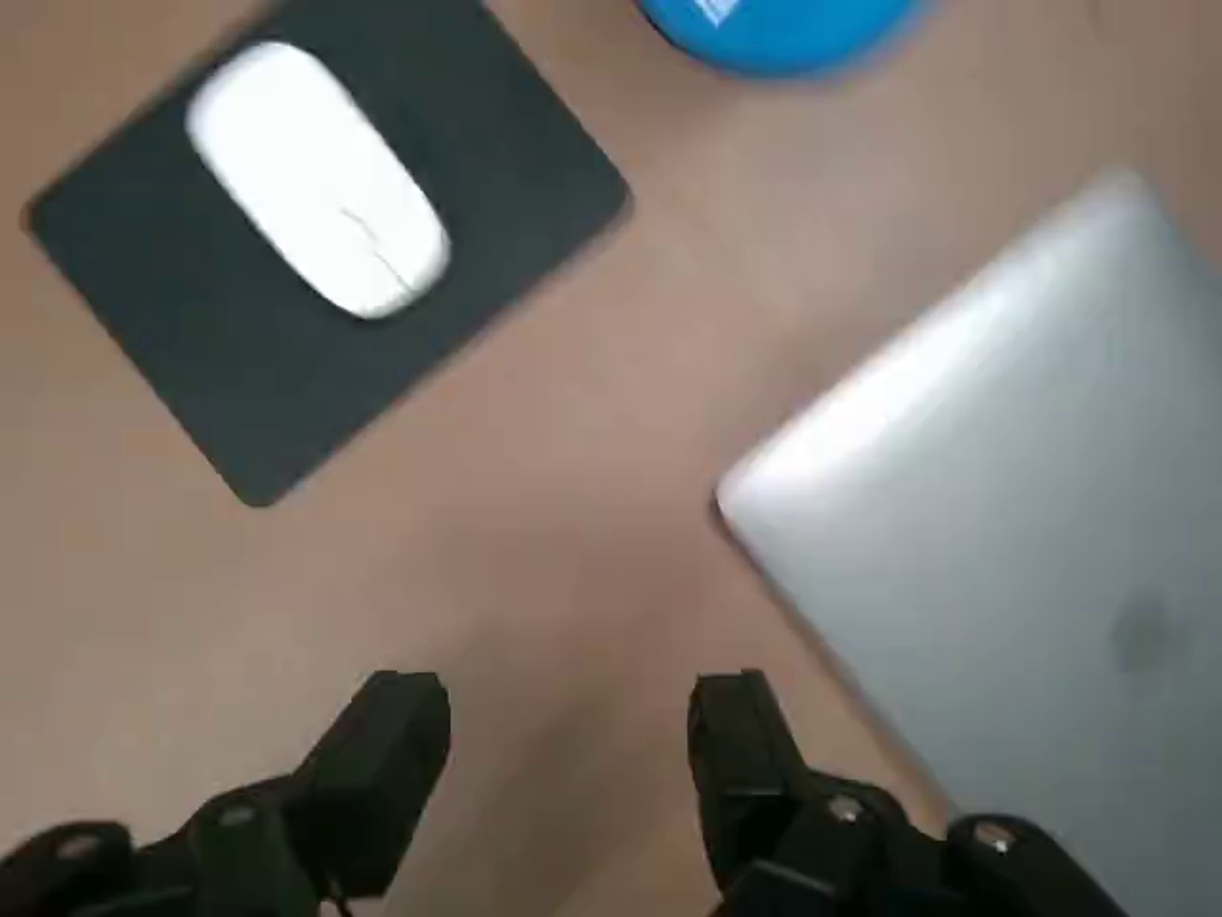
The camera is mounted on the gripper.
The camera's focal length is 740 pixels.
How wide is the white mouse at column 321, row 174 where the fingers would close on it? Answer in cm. ~6 centimetres
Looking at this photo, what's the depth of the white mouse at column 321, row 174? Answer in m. ~0.28 metres
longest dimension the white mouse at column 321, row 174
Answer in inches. ~4 inches
